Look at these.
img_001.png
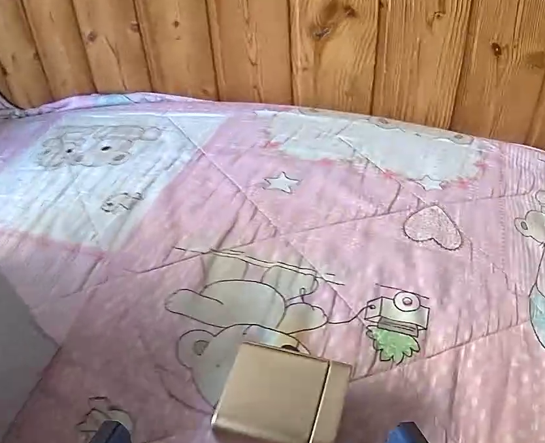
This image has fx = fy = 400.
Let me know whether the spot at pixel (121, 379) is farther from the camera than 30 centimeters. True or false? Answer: false
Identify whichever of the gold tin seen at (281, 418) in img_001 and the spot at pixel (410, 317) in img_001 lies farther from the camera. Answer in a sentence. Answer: Comparing how far the gold tin seen at (281, 418) in img_001 and the spot at pixel (410, 317) in img_001 are from the camera, the farther is the spot at pixel (410, 317) in img_001.
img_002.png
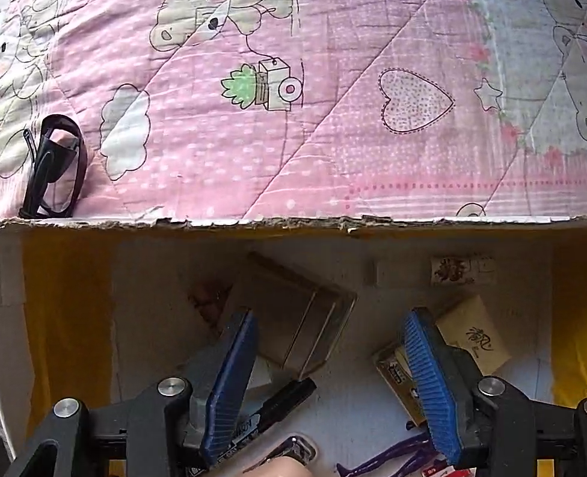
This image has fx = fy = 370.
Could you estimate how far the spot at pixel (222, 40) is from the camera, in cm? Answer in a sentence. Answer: The spot at pixel (222, 40) appears at a camera distance of 23.2 centimeters.
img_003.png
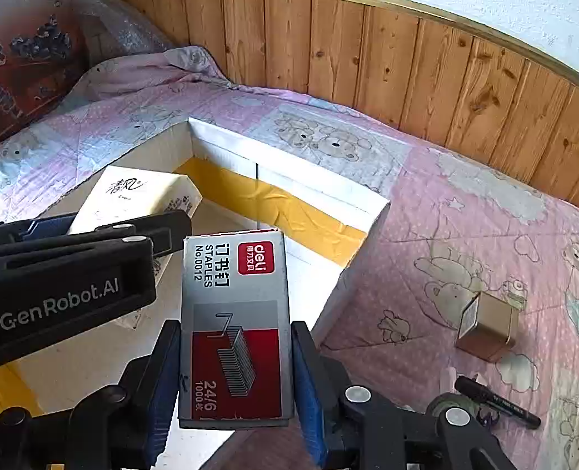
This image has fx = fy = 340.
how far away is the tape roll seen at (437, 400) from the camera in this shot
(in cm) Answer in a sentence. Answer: The distance between the camera and the tape roll seen at (437, 400) comes out to 25.3 centimeters.
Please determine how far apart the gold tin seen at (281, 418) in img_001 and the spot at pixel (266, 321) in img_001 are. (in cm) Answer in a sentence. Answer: Going straight from the gold tin seen at (281, 418) in img_001 to the spot at pixel (266, 321) in img_001 covers 9.1 centimeters.
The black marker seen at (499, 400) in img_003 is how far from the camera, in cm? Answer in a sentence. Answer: The photo places the black marker seen at (499, 400) in img_003 at a depth of 24.0 centimeters.
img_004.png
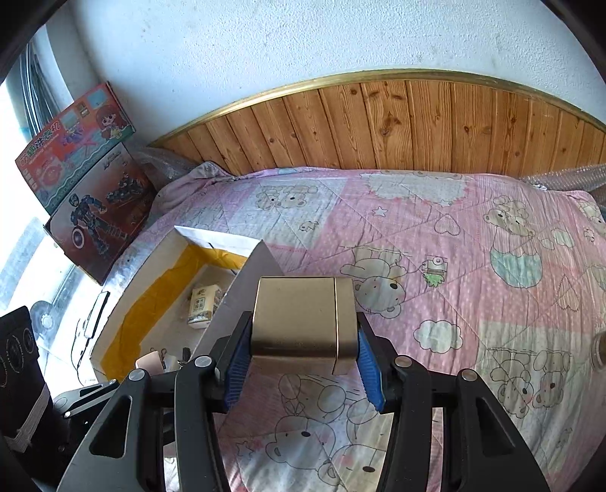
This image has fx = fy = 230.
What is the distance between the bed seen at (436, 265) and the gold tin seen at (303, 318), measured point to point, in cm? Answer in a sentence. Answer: The bed seen at (436, 265) and the gold tin seen at (303, 318) sit about 28.3 centimeters from each other.
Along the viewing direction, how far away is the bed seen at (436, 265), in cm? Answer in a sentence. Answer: The bed seen at (436, 265) sits 31.0 centimeters from the camera.
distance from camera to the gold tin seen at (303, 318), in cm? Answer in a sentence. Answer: From where the picture was taken, the gold tin seen at (303, 318) is about 10.9 centimeters away.
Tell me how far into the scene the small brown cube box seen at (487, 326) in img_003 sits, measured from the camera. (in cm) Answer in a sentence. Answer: The photo places the small brown cube box seen at (487, 326) in img_003 at a depth of 27.8 centimeters.
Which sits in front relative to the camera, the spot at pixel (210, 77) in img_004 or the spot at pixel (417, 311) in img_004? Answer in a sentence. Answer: Comparing how far the spot at pixel (210, 77) in img_004 and the spot at pixel (417, 311) in img_004 are from the camera, the nearer is the spot at pixel (417, 311) in img_004.
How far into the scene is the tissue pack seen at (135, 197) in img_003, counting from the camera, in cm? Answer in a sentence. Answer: The scene depth at the tissue pack seen at (135, 197) in img_003 is 14.9 centimeters.
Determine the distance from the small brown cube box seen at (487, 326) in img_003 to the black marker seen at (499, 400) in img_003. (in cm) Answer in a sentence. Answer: In the real scene, the small brown cube box seen at (487, 326) in img_003 and the black marker seen at (499, 400) in img_003 are separated by 7.2 centimeters, point to point.
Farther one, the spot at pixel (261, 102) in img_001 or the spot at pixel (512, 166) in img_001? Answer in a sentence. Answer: Of the two, the spot at pixel (261, 102) in img_001 and the spot at pixel (512, 166) in img_001, the farther is the spot at pixel (261, 102) in img_001.
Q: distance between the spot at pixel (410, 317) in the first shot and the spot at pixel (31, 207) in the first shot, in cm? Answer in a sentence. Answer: Taking depth into account, the spot at pixel (410, 317) in the first shot and the spot at pixel (31, 207) in the first shot are 35.0 centimeters apart.
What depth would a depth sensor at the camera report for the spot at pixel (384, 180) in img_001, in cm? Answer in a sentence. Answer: The distance between the lens and the spot at pixel (384, 180) in img_001 is 34.2 centimeters.
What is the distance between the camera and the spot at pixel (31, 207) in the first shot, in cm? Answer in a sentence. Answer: The distance between the lens and the spot at pixel (31, 207) in the first shot is 34.8 centimeters.
